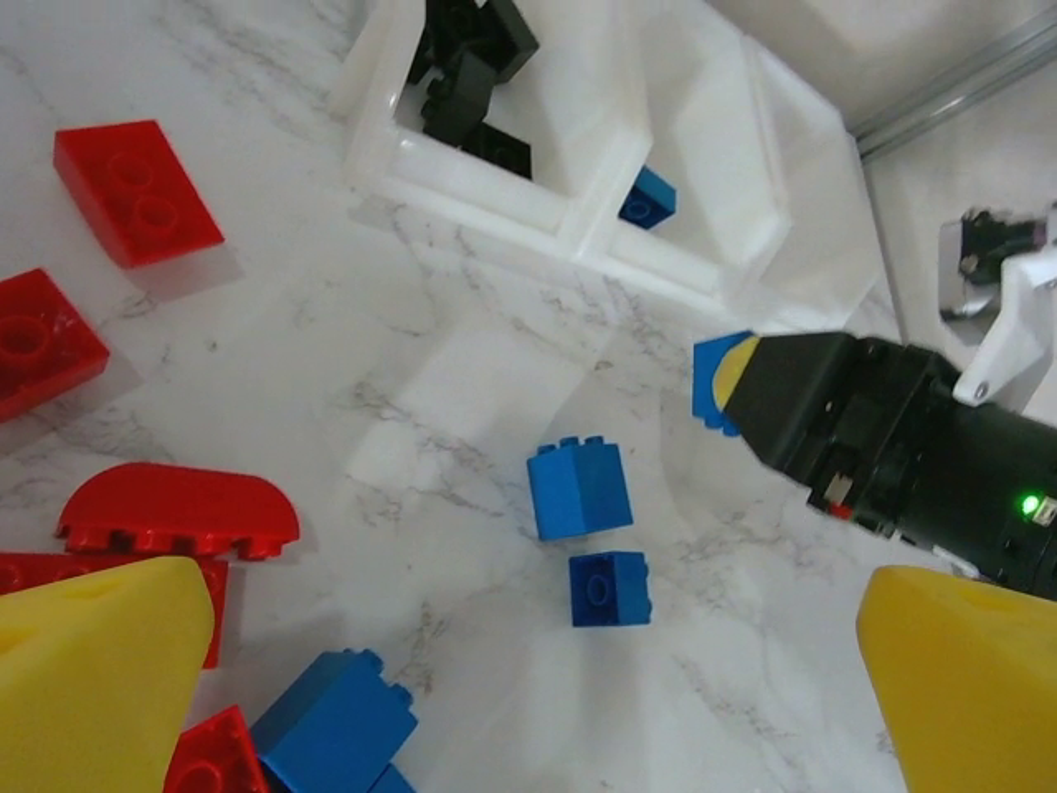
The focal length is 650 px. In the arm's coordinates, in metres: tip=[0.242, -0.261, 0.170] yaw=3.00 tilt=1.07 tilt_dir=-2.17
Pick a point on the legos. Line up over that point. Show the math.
Legos: at (578, 488)
Going straight down, the gripper lands at: (227, 623)
Gap right in the image: about 0.126 m
Gap up in the image: about 0.060 m
Image right, in the arm's axes = (cos(yaw), sin(yaw)) = (cos(3.00), sin(3.00)) = (-0.990, 0.141)
Image up, in the arm's axes = (-sin(yaw), cos(yaw)) = (-0.141, -0.990)
Move = gap right * image right + gap up * image up = 0.126 * (-0.990, 0.141) + 0.060 * (-0.141, -0.990) = (-0.133, -0.042) m
Goal = tip + move = (0.242, -0.261) + (-0.133, -0.042) = (0.109, -0.303) m
Length of the move = sqrt((-0.133)^2 + (-0.042)^2) = 0.139 m
Lined up already (within 0.02 m)? 0.139 >= 0.02, so no
